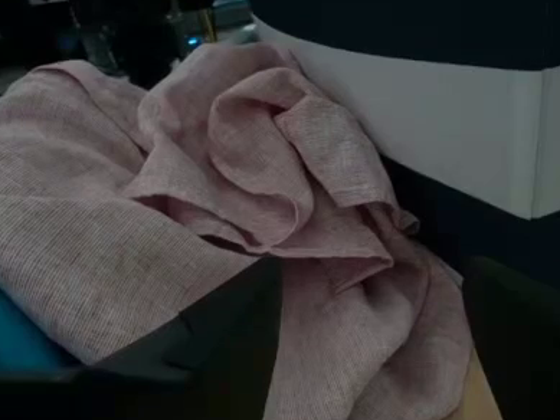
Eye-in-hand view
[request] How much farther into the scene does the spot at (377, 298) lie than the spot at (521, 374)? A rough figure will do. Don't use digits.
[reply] nineteen centimetres
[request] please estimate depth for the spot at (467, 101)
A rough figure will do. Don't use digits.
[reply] nineteen centimetres
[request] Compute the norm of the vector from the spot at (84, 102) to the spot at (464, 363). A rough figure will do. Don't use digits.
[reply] twenty-seven centimetres
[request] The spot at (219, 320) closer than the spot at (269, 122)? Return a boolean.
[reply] true
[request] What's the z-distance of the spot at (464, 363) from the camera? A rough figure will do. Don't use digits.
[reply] twenty-five centimetres
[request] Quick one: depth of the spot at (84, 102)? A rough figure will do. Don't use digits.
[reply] twenty-nine centimetres
